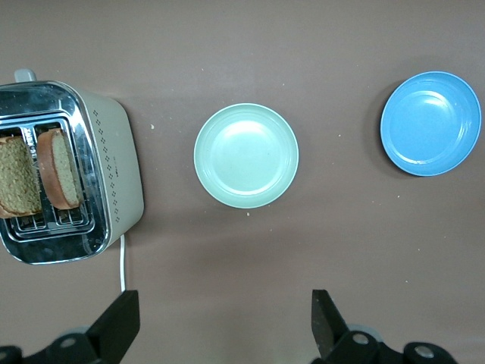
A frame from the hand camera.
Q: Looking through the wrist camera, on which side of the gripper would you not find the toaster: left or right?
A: Right.
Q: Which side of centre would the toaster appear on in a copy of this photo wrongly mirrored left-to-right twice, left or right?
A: Left.
